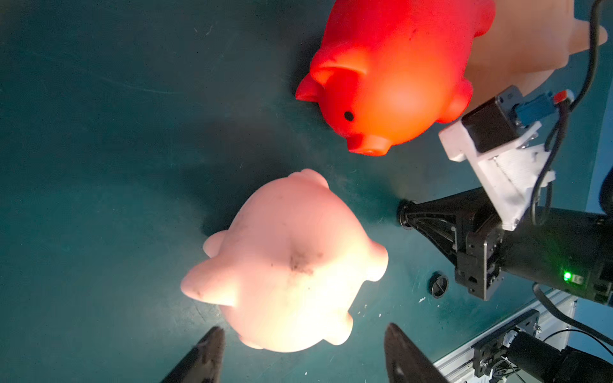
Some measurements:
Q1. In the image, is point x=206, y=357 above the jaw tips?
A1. no

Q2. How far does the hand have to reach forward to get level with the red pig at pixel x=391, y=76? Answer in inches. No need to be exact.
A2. 3 inches

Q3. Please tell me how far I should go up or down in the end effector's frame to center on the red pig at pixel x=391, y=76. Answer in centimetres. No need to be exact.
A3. 9 centimetres up

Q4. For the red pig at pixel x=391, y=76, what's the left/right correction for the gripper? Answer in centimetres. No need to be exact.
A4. 5 centimetres to the right

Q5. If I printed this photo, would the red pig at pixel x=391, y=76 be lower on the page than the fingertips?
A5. no

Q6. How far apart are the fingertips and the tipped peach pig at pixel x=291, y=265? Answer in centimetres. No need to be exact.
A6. 2 centimetres

